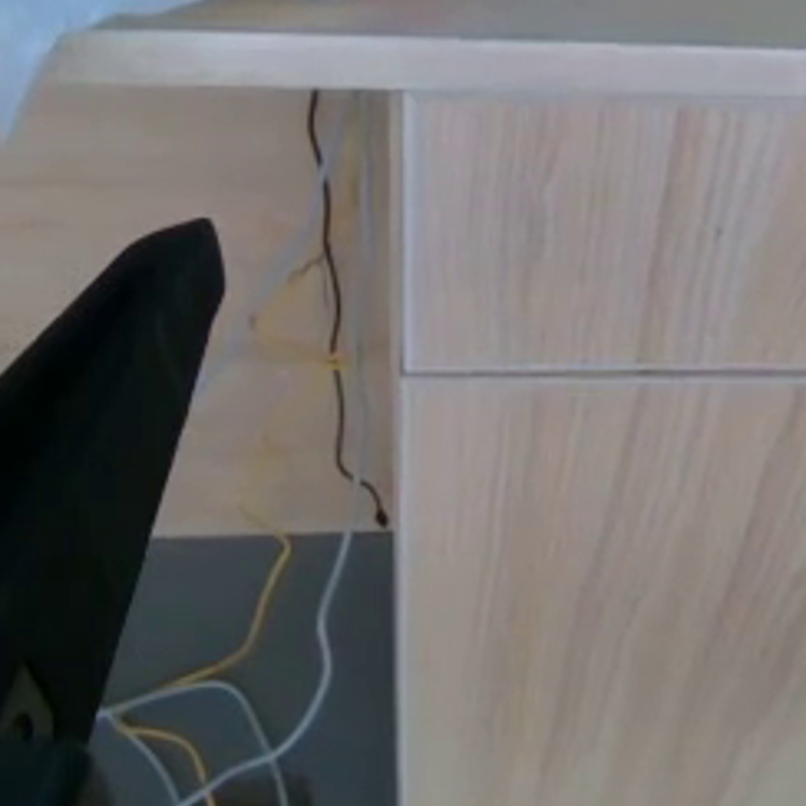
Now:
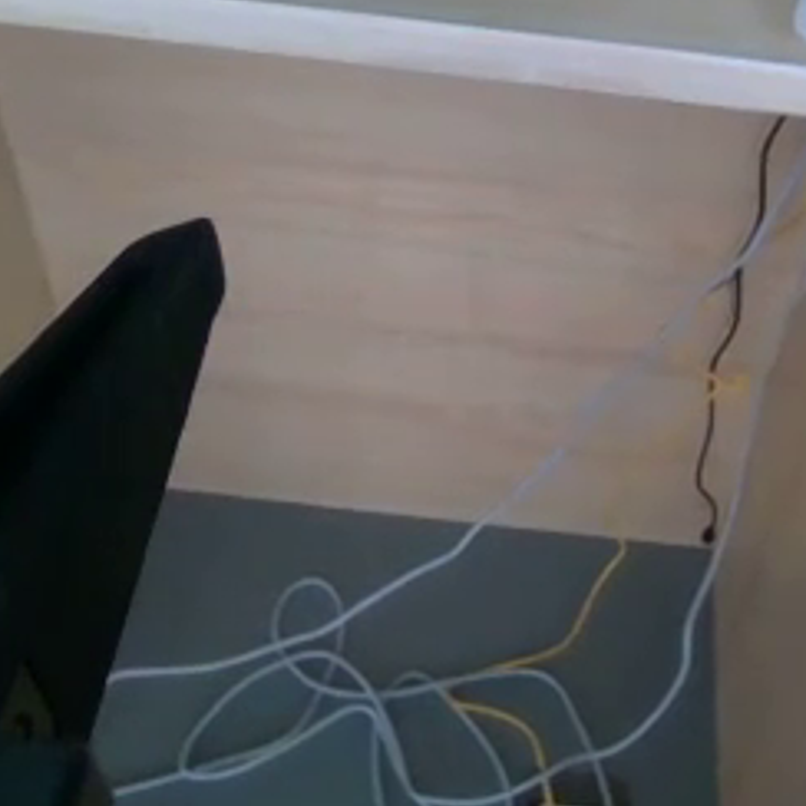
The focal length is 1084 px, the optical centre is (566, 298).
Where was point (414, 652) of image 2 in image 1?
hidden
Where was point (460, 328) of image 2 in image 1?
hidden
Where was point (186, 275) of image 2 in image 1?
on the gripper
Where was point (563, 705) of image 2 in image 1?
[242, 711]
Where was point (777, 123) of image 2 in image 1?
[317, 94]
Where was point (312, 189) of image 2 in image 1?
out of view
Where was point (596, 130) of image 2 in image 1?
[134, 119]
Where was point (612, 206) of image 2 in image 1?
[179, 196]
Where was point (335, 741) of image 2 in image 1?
out of view
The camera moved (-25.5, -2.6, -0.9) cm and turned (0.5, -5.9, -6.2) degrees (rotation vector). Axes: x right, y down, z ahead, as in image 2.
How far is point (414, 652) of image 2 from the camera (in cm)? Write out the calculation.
Match in image 1: hidden, so can't triangulate
Estimated depth ≈ 112.9 cm
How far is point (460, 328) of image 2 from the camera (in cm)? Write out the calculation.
Match in image 1: hidden, so can't triangulate
Estimated depth ≈ 103.1 cm
